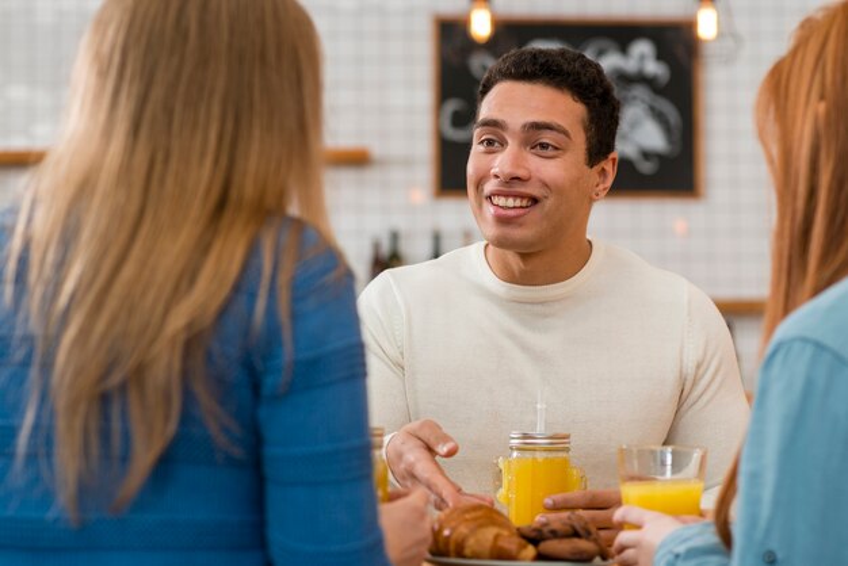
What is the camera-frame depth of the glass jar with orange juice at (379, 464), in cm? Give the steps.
Edges: (376, 426), (383, 502)
Physical size across the view ≈ 9.1 cm
Size in the image = √((383 − 376)² + (502 − 426)²) = 76 px
Focal length ≈ 1290 px
Distance = focal length × physical size ÷ size in the image = 1290 × 9.1 ÷ 76 = 154.5 cm
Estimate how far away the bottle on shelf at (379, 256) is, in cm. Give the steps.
Edges: (376, 239), (372, 279)
Physical size across the view ≈ 14.3 cm
Size in the image = √((376 − 372)² + (279 − 239)²) = 40 px
Distance = focal length × physical size ÷ size in the image = 1290 × 14.3 ÷ 40 = 461.2 cm
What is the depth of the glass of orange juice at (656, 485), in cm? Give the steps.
Edges: (620, 480), (704, 480)
Physical size across the view ≈ 10.3 cm
Size in the image = 704 − 620 = 84 px
Distance = focal length × physical size ÷ size in the image = 1290 × 10.3 ÷ 84 = 158.2 cm
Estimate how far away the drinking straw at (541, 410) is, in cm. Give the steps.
Edges: (541, 385), (540, 434)
Physical size across the view ≈ 8.0 cm
Size in the image = √((541 − 540)² + (434 − 385)²) = 49 px
Distance = focal length × physical size ÷ size in the image = 1290 × 8.0 ÷ 49 = 210.6 cm
